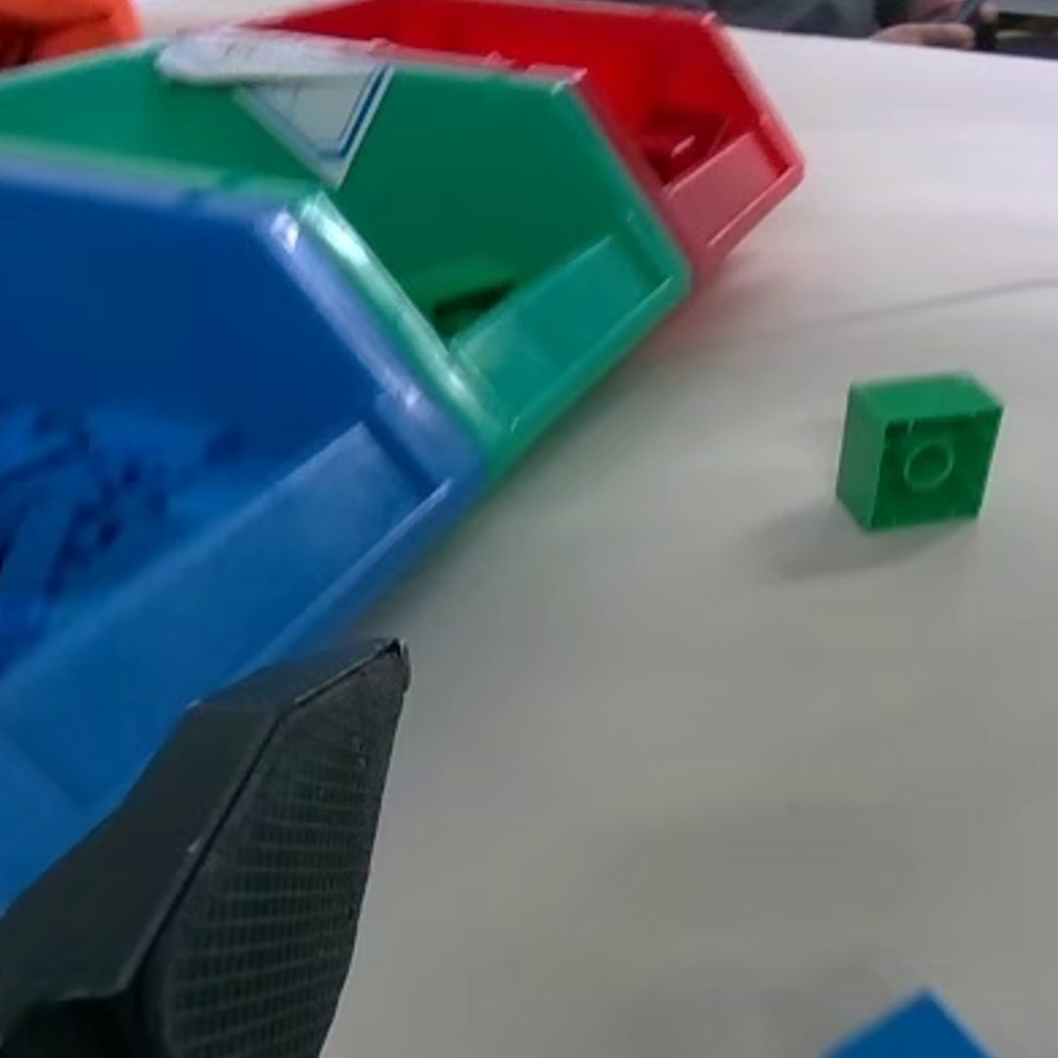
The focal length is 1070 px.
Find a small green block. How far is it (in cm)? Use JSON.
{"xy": [921, 434], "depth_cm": 24.8}
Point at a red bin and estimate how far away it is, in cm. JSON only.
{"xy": [675, 98], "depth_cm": 38.6}
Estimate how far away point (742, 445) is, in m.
0.29
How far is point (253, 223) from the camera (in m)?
0.20
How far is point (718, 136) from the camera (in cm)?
37.1
